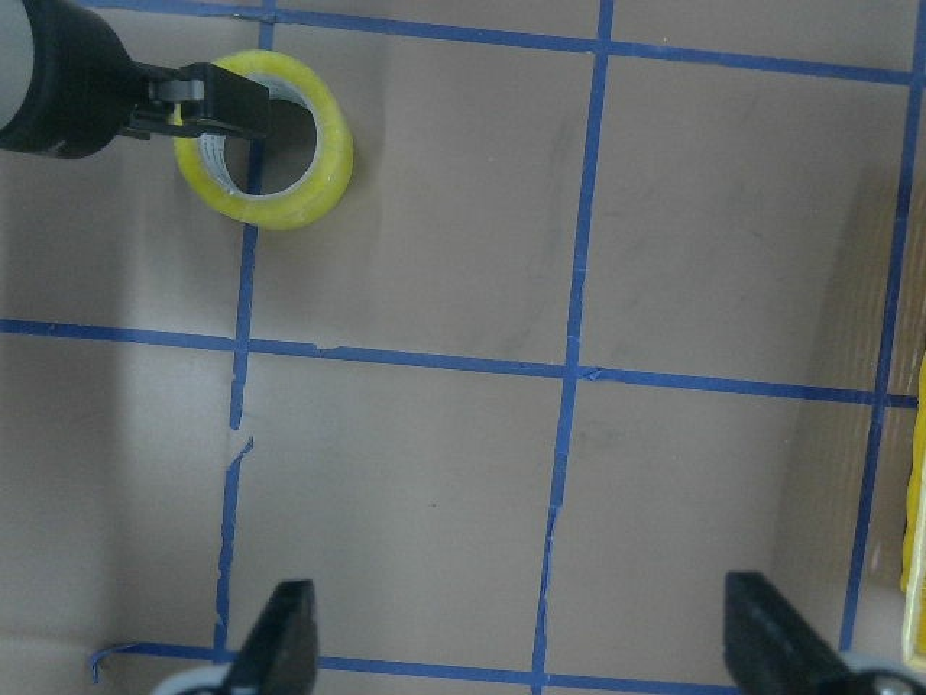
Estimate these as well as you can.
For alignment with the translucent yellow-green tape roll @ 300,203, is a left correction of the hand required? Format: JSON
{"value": true}
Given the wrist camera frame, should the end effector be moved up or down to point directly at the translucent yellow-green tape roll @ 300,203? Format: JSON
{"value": "up"}
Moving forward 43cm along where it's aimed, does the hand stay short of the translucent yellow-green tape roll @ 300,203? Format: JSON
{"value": false}
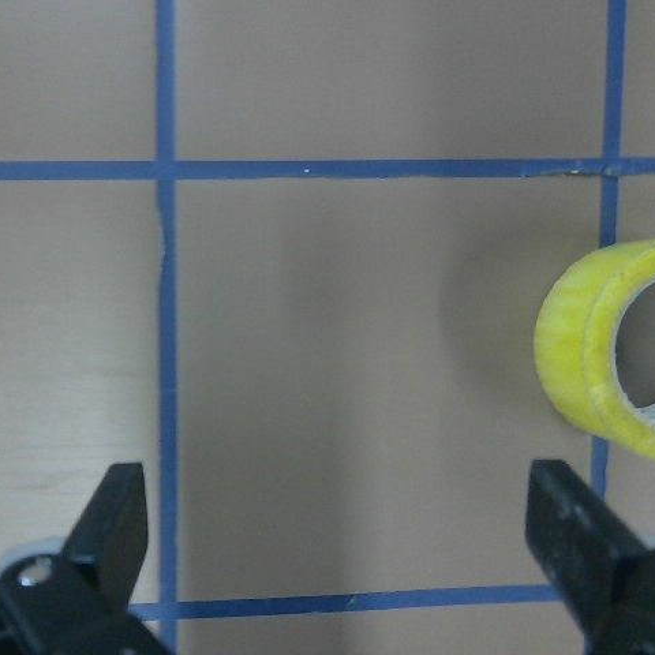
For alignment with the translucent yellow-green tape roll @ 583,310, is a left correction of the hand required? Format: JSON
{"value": false}
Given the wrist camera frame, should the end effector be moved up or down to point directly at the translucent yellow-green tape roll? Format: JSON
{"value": "up"}
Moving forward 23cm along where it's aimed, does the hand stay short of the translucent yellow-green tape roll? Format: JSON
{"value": false}
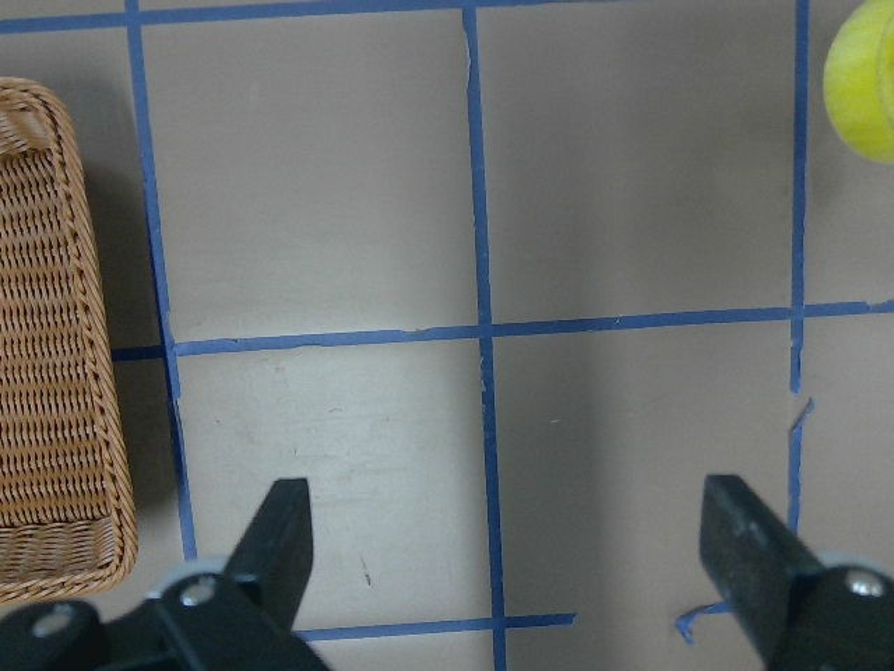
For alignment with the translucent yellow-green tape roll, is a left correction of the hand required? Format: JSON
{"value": false}
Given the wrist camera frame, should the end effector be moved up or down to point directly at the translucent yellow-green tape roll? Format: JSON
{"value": "up"}
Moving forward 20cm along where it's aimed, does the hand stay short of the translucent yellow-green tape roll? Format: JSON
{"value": true}
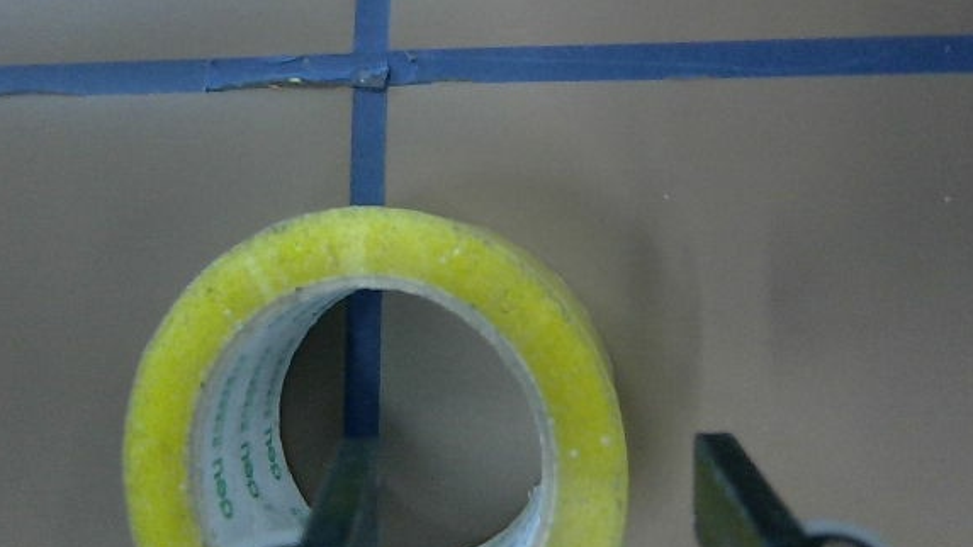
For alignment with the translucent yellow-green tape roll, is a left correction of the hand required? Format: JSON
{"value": true}
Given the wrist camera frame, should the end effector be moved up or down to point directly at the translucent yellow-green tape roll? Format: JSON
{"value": "down"}
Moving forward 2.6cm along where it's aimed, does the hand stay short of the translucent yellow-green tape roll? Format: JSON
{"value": false}
